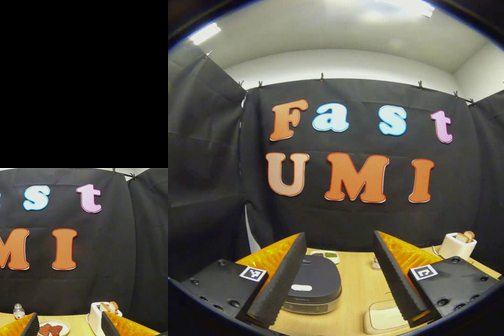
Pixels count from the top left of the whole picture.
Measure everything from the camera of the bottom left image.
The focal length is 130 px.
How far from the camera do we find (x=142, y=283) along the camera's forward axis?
34.20 inches

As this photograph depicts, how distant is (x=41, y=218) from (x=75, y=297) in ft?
2.24

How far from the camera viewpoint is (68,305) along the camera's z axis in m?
0.86

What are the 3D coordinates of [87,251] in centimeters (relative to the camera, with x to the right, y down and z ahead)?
(2.7, -0.8, 89.7)

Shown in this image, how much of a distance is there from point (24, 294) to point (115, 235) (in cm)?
82.6

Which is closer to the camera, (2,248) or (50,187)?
(2,248)

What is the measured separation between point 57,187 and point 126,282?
98.0cm

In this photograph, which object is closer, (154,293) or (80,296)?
(154,293)

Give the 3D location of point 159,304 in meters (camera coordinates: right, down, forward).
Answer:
(0.521, 0.381, 0.689)

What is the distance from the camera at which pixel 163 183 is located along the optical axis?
0.68 m

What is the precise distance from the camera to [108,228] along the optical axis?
3.056 feet

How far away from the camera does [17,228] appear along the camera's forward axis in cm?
78.8

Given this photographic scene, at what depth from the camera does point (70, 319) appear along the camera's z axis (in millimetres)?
741

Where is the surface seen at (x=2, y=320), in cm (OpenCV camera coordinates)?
(-51.8, 50.8, 60.0)

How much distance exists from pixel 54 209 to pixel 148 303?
1017 millimetres

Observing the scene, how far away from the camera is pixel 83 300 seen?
2.914 feet

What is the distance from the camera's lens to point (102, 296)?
0.92 meters

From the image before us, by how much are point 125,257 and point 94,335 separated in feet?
2.16

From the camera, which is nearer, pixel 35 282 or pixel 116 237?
pixel 35 282

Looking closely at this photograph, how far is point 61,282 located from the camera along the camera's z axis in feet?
2.81

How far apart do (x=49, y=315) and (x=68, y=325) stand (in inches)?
9.63
